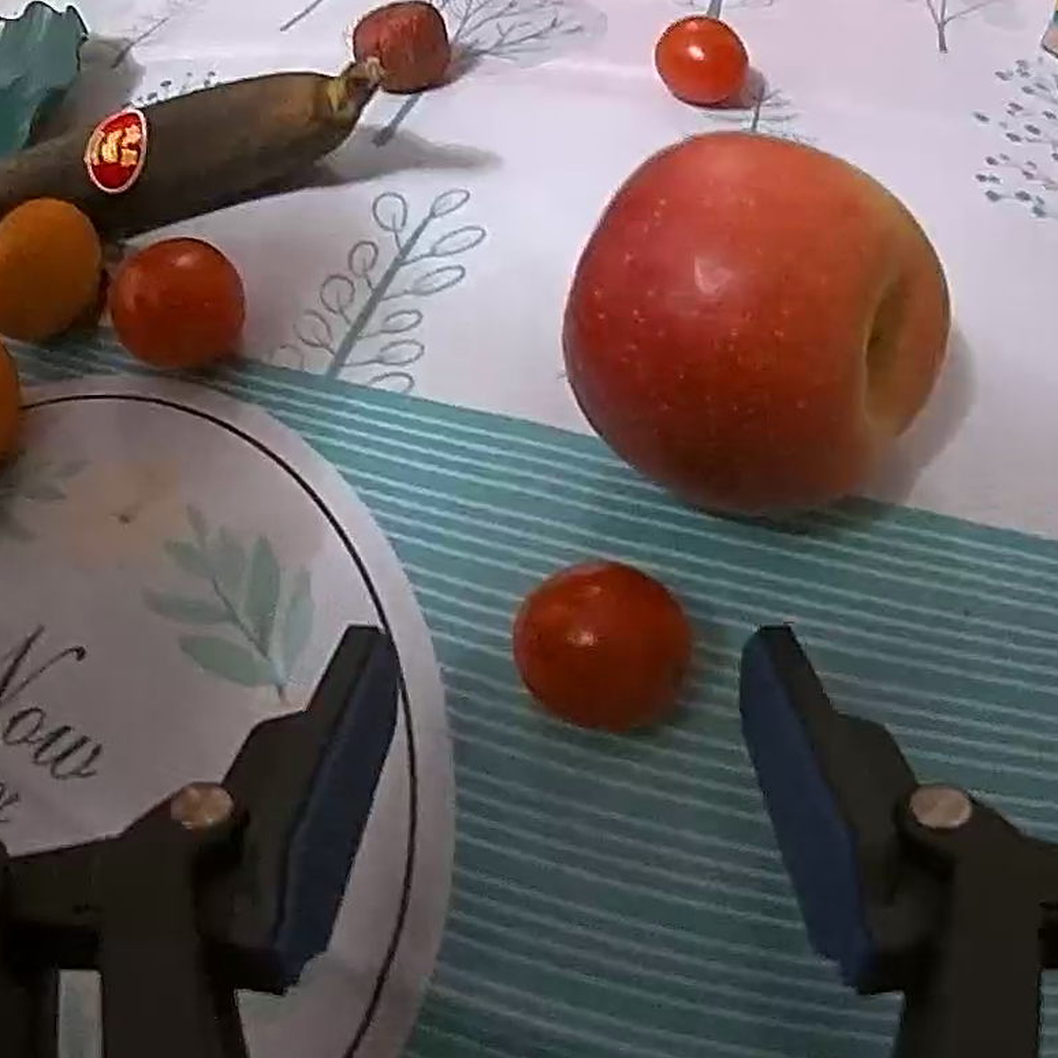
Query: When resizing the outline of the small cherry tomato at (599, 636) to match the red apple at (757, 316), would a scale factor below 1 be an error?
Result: Yes.
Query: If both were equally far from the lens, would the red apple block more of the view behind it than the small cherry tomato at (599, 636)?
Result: Yes.
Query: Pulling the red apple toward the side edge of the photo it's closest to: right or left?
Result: Right.
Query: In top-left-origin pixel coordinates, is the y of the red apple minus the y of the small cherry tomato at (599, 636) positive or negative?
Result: Negative.
